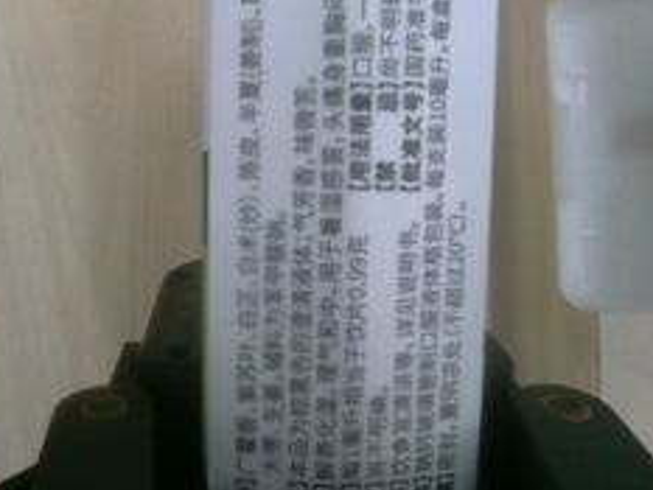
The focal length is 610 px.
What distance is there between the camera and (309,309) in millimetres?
66

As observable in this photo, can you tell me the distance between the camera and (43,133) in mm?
173

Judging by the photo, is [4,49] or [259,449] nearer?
[259,449]

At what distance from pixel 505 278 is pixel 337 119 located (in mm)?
148

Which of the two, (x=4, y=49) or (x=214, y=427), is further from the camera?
(x=4, y=49)

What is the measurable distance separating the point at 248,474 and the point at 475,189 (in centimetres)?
4.1

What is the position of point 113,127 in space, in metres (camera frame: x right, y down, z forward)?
(-0.064, -0.035, 0.177)

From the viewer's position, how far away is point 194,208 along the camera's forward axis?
183 millimetres

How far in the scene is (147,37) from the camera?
17.7cm

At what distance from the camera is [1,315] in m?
0.17

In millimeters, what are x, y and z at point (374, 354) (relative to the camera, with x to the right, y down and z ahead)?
(5, 12, 69)

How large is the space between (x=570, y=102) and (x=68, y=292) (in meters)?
0.14

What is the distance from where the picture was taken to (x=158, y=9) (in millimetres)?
177

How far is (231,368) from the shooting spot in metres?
0.07

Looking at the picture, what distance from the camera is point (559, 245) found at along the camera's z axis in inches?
5.64

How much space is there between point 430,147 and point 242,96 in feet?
0.07

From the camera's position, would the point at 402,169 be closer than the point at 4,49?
Yes
